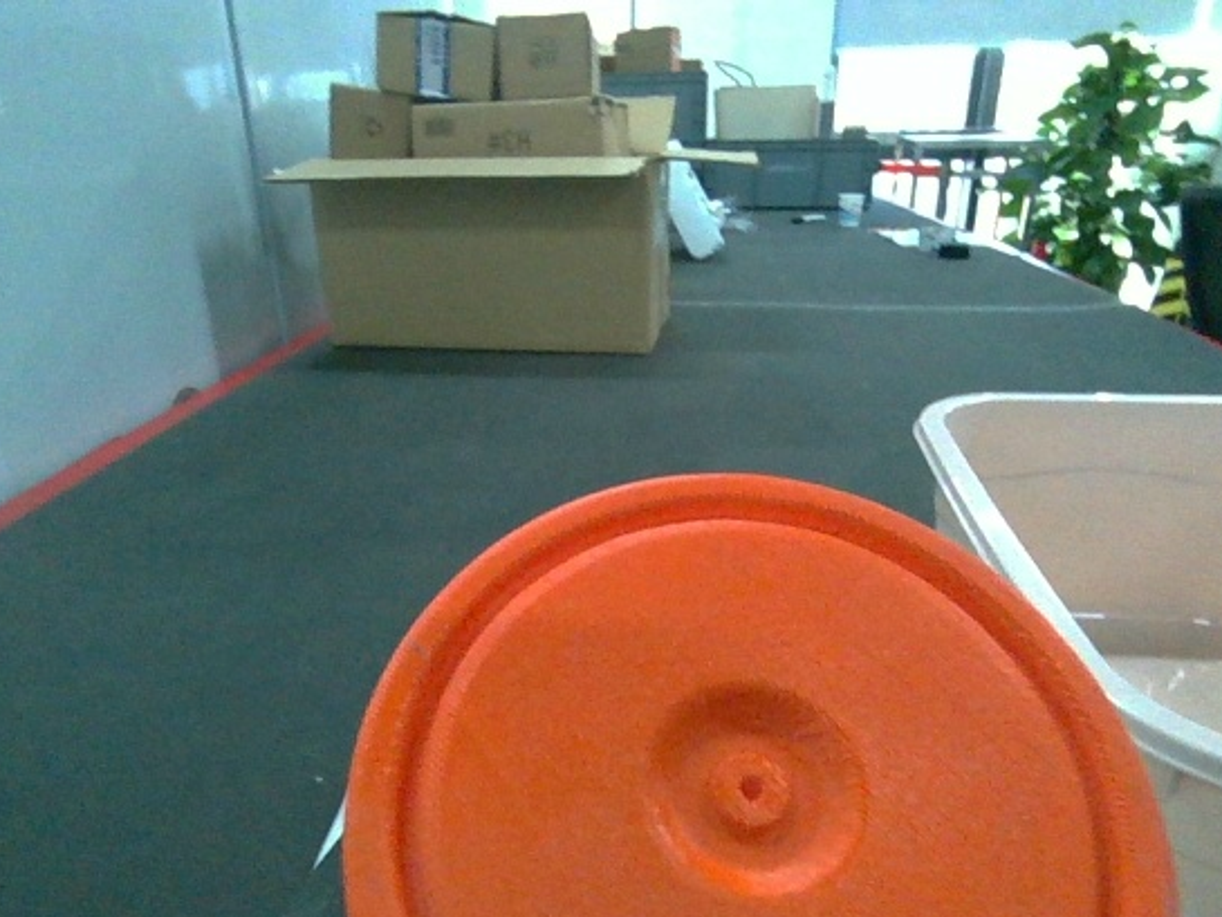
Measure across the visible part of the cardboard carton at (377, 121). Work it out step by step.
Physical size ≈ 10.8 cm
Edge pixels: (330, 121), (409, 121)
Apparent size = 409 − 330 = 79 px
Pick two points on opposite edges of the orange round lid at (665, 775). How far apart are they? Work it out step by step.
Physical size ≈ 5.7 cm
Edge pixels: (353, 775), (1144, 775)
Apparent size = 1144 − 353 = 791 px
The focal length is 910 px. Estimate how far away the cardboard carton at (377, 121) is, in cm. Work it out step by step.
Depth = focal length × physical size ÷ apparent size = 910 × 10.8 ÷ 79 = 124.4 cm
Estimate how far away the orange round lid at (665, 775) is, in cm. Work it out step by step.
Depth = focal length × physical size ÷ apparent size = 910 × 5.7 ÷ 791 = 6.6 cm
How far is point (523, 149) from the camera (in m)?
1.145
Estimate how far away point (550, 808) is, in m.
0.065
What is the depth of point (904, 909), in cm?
6.3
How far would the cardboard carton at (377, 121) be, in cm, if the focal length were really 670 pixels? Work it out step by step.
Depth = focal length × physical size ÷ apparent size = 670 × 10.8 ÷ 79 = 91.6 cm
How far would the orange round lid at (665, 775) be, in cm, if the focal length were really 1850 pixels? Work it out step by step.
Depth = focal length × physical size ÷ apparent size = 1850 × 5.7 ÷ 791 = 13.3 cm
